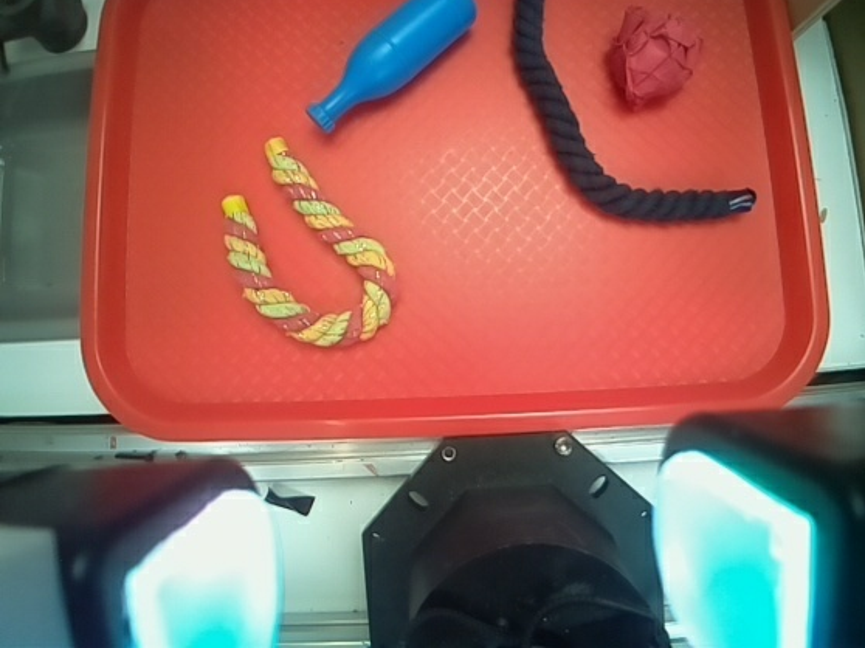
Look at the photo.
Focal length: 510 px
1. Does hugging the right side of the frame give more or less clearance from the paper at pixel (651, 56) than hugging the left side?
Less
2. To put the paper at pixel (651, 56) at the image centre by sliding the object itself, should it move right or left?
Left
